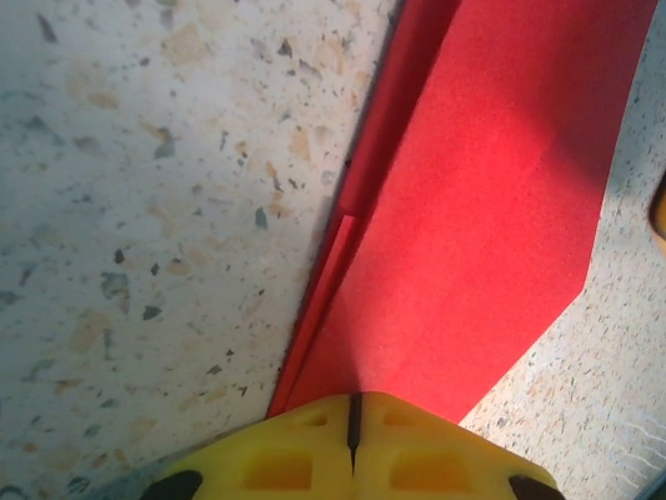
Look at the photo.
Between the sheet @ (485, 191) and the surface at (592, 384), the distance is 136 millimetres.
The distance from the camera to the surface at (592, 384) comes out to 191 millimetres.
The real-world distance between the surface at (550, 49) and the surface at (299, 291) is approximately 70 millimetres.
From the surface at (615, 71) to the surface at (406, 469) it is 110 millimetres.
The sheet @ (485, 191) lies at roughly 98 millimetres from the camera.
